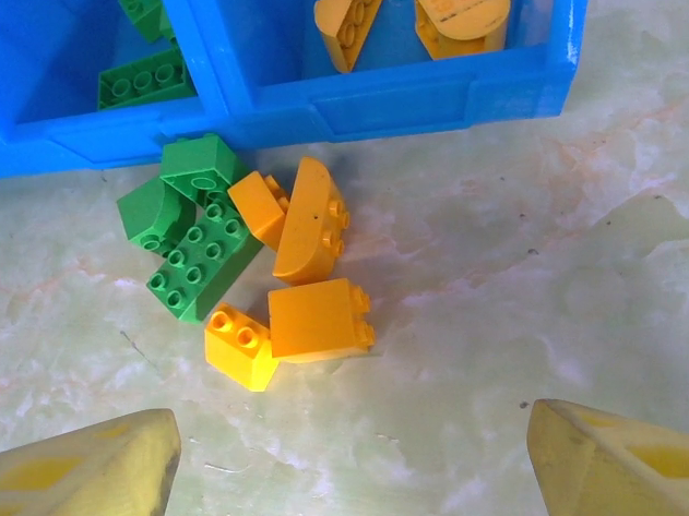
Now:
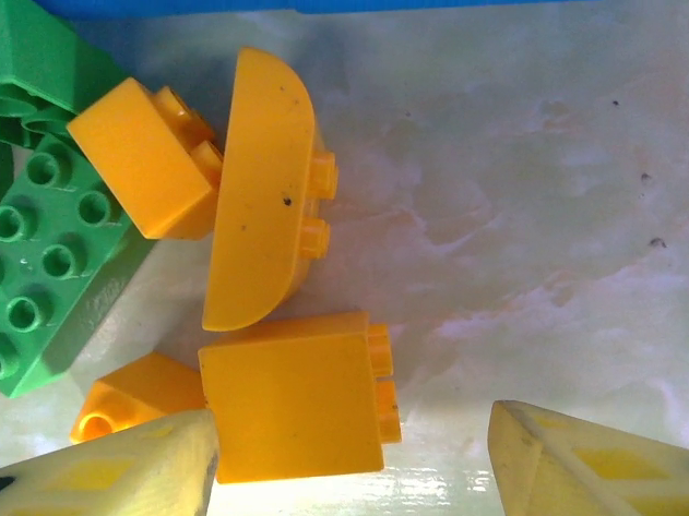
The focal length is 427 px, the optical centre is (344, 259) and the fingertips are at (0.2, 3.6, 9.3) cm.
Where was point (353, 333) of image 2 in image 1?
[342, 279]
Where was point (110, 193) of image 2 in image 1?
[240, 218]
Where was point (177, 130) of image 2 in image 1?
[272, 191]
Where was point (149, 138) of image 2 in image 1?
[260, 193]
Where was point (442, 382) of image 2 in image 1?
[405, 332]
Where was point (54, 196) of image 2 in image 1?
[215, 223]
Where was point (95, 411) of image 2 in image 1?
[220, 311]
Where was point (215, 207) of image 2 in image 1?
[285, 225]
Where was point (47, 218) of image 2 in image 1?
[211, 233]
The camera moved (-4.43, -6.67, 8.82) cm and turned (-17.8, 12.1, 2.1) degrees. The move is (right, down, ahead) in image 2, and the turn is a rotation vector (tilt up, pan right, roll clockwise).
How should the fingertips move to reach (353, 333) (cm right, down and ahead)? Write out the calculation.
In image 1: (342, 279)
Lens distortion: small
Corrected for the turn = (342, 279) rotated by (17.8, -12.1, -2.1) degrees = (246, 144)
Shift in y = 144 − 333 = -189 px
Pixels from centre = 144 − 259 = -115 px
Depth = (focal length × move down − pixels from centre × move ahead) / shift = (427 × (-6.67) − (-115) × 8.82) / (-189) = (-2848.09 − (-1014.3)) / (-189) = -1833.79 / (-189) = 9.7 cm
Right of the camera = (x − centre x) × depth / focal length = (353 − 344) × 9.7 / 427 = 0.2 cm
Down from the camera = (y − centre y) × depth / focal length = (333 − 259) × 9.7 / 427 = 1.7 cm
Offset = (right, down, depth) − fingertips = (0.2, 1.7, 9.7) − (0.2, 3.6, 9.3) = (0.0, -1.9, 0.4) cm
Is that point where the fingertips would close? maybe
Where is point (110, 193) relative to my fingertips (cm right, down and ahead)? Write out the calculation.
In image 1: (240, 218)
Lens distortion: small
Corrected for the turn = (240, 218) rotated by (17.8, -12.1, -2.1) degrees = (118, 71)
Shift in y = 71 − 193 = -122 px
Pixels from centre = 71 − 259 = -188 px
Depth = (focal length × move down − pixels from centre × move ahead) / shift = (427 × (-6.67) − (-188) × 8.82) / (-122) = (-2848.09 − (-1658.16)) / (-122) = -1189.93 / (-122) = 9.8 cm
Right of the camera = (x − centre x) × depth / focal length = (110 − 344) × 9.8 / 427 = -5.4 cm
Down from the camera = (y − centre y) × depth / focal length = (193 − 259) × 9.8 / 427 = -1.5 cm
Offset = (right, down, depth) − fingertips = (-5.4, -1.5, 9.8) − (0.2, 3.6, 9.3) = (-5.6, -5.1, 0.5) cm
Is that point where the fingertips would close? no
